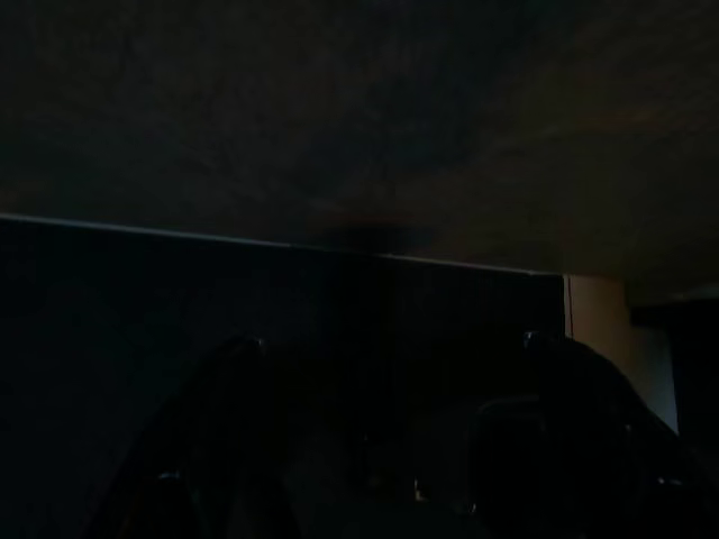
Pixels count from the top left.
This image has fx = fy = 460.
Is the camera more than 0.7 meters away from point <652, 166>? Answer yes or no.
No
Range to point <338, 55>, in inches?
Its depth is about 7.7 inches.
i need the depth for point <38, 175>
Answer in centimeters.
About 35.3 centimeters from the camera.
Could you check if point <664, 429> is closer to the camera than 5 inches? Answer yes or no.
Yes
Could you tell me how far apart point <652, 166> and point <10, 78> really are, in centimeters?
Roughly 37.0 centimeters.
